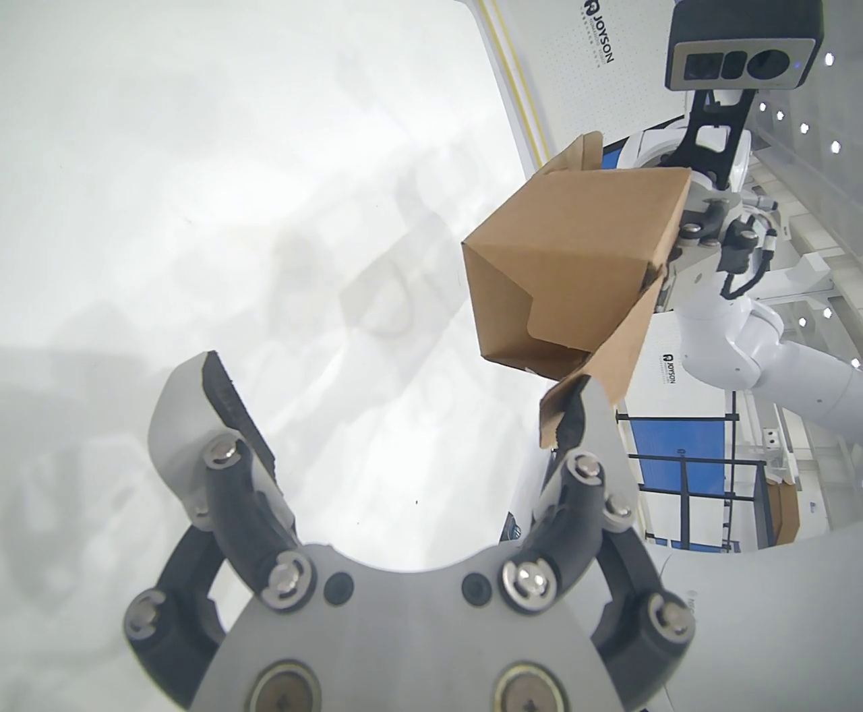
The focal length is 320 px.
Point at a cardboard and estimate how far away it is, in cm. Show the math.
Location: (564, 268)
Edges: (464, 256), (650, 314)
Size in pixels = √((650 - 464)² + (314 - 256)²) = 195 px
Real size ≈ 8.0 cm
Depth = focal length × real size / size in pixels = 320 × 8.0 / 195 = 13.1 cm
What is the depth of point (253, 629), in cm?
5.0
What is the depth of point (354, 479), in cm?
23.7
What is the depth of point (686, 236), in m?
0.159
